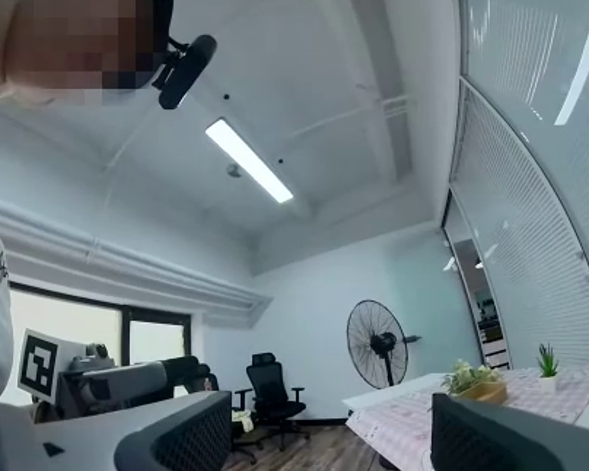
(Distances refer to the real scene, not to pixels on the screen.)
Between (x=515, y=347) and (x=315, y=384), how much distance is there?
239.6 cm

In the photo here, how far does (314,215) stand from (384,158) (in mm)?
1421

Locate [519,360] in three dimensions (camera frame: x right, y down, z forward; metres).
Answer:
(1.606, 0.810, 0.916)

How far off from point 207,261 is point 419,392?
2997 mm

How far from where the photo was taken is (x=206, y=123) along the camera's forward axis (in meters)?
2.22

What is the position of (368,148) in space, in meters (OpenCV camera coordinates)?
(0.965, -1.225, 2.916)

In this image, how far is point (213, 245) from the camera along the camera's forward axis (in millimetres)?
3321

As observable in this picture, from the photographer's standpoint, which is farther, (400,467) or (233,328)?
(233,328)

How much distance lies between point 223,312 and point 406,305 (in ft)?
8.38

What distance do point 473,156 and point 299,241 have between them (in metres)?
2.71

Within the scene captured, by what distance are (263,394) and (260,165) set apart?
104.56 inches

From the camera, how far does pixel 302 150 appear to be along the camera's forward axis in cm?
286.7

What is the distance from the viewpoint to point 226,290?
9.385 ft

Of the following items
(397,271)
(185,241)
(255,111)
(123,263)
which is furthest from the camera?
(185,241)

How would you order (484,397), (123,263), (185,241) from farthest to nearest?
(185,241) → (123,263) → (484,397)

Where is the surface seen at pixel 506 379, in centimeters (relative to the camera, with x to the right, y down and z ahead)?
(77.1, 48.7, 46.6)

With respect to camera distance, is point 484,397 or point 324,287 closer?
point 484,397

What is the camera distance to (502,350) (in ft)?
5.54

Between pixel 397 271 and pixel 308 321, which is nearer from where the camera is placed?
pixel 397 271

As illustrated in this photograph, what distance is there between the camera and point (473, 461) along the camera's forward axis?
2.9 centimetres

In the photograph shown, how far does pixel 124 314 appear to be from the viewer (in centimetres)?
211.4

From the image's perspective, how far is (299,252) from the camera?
3.53 metres

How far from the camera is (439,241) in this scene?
2.53 meters
